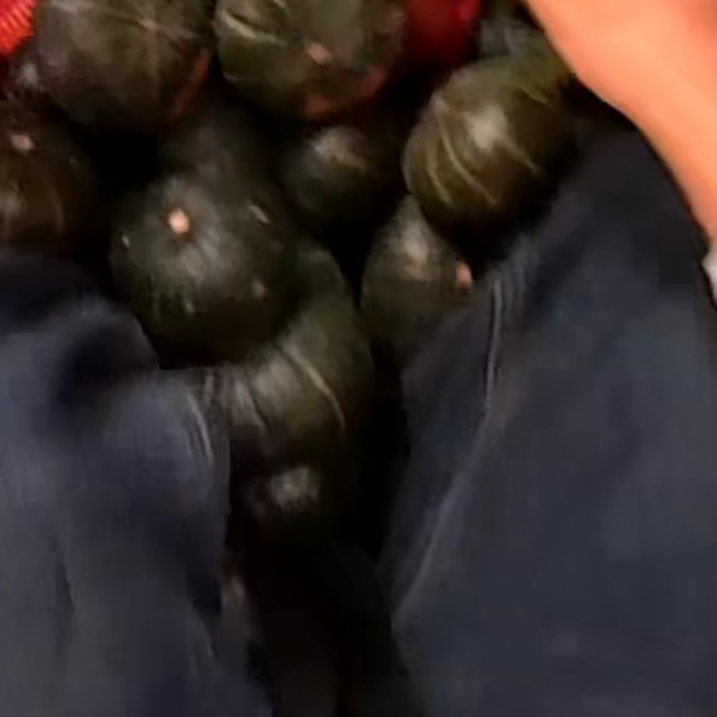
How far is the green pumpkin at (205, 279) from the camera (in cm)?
55.4
